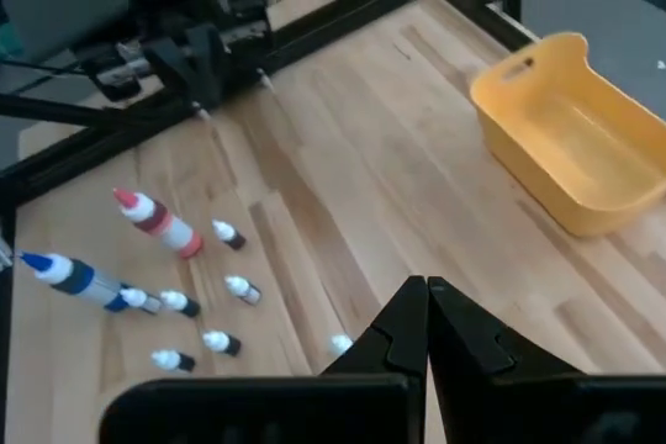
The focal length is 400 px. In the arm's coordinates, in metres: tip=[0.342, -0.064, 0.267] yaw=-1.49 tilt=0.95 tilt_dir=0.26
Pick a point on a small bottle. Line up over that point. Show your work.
Small bottle: at (241, 287)
Where the gripper would land: (483, 417)
Error right in the image ≈ -0.223 m
Error up in the image ≈ 0.117 m
Image right, in the arm's axes = (cos(yaw), sin(yaw)) = (cos(-1.49), sin(-1.49)) = (0.081, -0.997)
Image up, in the arm's axes = (-sin(yaw), cos(yaw)) = (0.997, 0.081)
Move = error right × image right + error up × image up = -0.223 × (0.081, -0.997) + 0.117 × (0.997, 0.081) = (0.099, 0.232) m
New position = tip + move = (0.342, -0.064) + (0.099, 0.232) = (0.441, 0.168) m
Distance to move = √(0.099² + 0.232²) = 0.252 m
Already lined up (within 0.02 m)? 0.252 ≥ 0.02, so no
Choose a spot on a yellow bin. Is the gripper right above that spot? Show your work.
Yellow bin: at (595, 154)
Where the gripper would land: (483, 417)
Error right in the image ≈ 0.149 m
Error up in the image ≈ 0.254 m
Image right, in the arm's axes = (cos(yaw), sin(yaw)) = (cos(-1.49), sin(-1.49)) = (0.081, -0.997)
Image up, in the arm's axes = (-sin(yaw), cos(yaw)) = (0.997, 0.081)
Move = error right × image right + error up × image up = 0.149 × (0.081, -0.997) + 0.254 × (0.997, 0.081) = (0.265, -0.128) m
New position = tip + move = (0.342, -0.064) + (0.265, -0.128) = (0.607, -0.192) m
Distance to move = √(0.265² + (-0.128)²) = 0.294 m
Lined up (within 0.02 m)? 0.294 ≥ 0.02, so no
